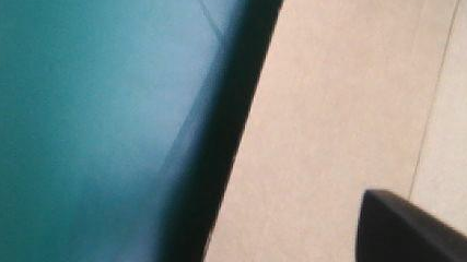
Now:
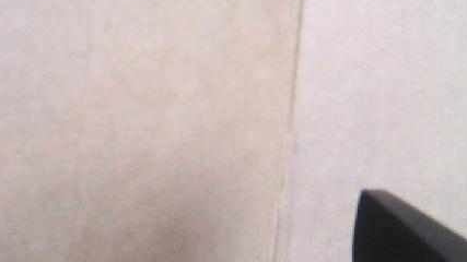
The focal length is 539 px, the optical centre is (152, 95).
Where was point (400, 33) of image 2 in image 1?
out of view
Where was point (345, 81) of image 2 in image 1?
out of view
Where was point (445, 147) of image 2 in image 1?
out of view
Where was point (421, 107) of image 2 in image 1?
out of view
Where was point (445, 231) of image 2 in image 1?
on the gripper
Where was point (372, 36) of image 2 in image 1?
hidden
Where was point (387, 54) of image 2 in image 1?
out of view
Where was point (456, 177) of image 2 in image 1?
out of view
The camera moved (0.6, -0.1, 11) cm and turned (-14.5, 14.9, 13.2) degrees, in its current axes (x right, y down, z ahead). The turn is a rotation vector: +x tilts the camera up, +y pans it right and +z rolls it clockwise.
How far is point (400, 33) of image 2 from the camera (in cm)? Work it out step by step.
Match in image 1: out of view, so can't triangulate
Depth ~ 18.7 cm
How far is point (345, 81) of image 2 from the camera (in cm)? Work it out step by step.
Match in image 1: out of view, so can't triangulate
Depth ~ 17.9 cm
